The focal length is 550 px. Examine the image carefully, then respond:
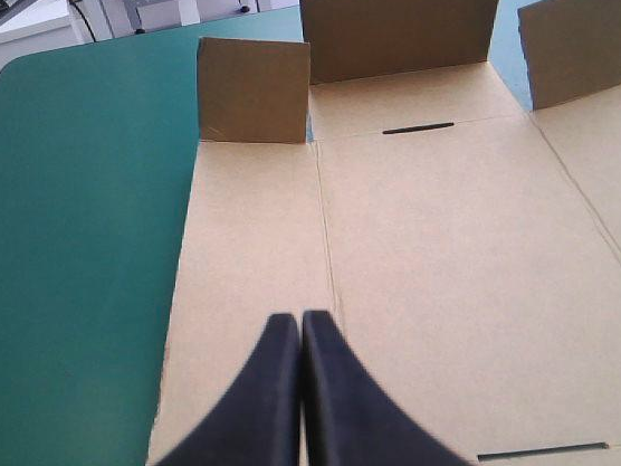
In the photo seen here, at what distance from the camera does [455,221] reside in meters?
0.377

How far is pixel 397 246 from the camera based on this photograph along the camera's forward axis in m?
0.366

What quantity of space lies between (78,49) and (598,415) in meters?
0.646

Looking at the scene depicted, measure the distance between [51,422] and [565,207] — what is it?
339mm

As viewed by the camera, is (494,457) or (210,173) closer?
(494,457)

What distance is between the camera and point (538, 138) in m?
0.435

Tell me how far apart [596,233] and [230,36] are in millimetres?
457

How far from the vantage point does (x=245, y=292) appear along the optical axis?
1.149ft

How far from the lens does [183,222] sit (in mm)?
405

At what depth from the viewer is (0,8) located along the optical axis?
1.336 metres

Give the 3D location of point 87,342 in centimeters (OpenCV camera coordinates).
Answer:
(-13.4, 6.6, 33.4)

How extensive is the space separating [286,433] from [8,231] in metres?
0.412

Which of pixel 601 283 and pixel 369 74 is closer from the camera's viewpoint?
pixel 601 283

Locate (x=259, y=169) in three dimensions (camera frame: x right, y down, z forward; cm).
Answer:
(-4.1, -5.2, 44.3)

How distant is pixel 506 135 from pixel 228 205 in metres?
0.226

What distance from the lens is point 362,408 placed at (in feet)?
0.263

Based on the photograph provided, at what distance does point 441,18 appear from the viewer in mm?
494

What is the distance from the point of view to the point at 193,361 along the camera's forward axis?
317 millimetres

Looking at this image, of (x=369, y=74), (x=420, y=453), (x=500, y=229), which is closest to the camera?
(x=420, y=453)

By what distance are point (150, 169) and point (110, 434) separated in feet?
0.766

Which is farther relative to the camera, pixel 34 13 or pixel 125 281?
pixel 34 13

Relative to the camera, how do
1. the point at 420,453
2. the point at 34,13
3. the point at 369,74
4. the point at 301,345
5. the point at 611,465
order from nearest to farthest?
1. the point at 420,453
2. the point at 301,345
3. the point at 611,465
4. the point at 369,74
5. the point at 34,13

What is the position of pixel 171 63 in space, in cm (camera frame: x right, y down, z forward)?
(-15.5, -18.9, 60.4)
